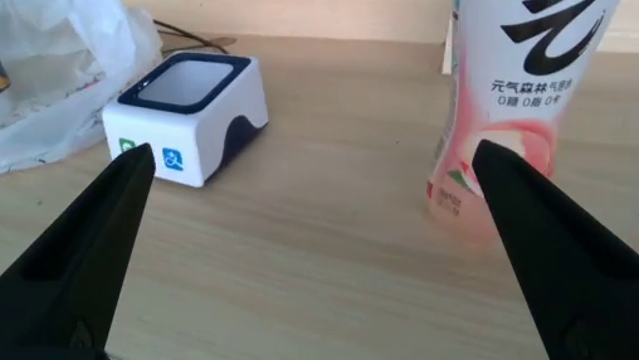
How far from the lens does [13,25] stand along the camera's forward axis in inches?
19.85

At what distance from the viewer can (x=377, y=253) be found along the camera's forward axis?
262 mm

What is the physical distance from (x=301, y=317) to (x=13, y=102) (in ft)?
1.551

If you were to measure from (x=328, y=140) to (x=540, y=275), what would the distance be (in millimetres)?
280

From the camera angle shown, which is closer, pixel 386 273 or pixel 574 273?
pixel 574 273

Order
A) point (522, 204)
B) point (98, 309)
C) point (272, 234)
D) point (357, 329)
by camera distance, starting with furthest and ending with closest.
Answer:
point (272, 234)
point (357, 329)
point (522, 204)
point (98, 309)

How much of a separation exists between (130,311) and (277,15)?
48.9cm

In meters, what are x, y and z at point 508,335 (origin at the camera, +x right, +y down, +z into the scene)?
(0.094, 0.078, 0.217)

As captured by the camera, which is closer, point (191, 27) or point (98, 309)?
point (98, 309)

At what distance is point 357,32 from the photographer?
573 mm

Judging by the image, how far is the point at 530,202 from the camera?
100 millimetres

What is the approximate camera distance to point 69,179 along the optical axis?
0.338 meters

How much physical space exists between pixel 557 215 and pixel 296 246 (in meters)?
0.192

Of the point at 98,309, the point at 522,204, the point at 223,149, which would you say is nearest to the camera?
the point at 98,309

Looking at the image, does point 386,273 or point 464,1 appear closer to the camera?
point 464,1

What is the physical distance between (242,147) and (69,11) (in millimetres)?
336

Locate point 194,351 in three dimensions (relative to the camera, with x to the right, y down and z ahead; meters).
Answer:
(-0.067, 0.091, 0.216)

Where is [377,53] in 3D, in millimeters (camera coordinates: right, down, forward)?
(72, -160, 531)

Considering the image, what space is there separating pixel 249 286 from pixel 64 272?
0.591 ft

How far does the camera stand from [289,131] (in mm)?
384

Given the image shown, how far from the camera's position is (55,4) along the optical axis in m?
0.490

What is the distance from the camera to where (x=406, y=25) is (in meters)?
0.547

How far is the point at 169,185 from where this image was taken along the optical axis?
325 millimetres
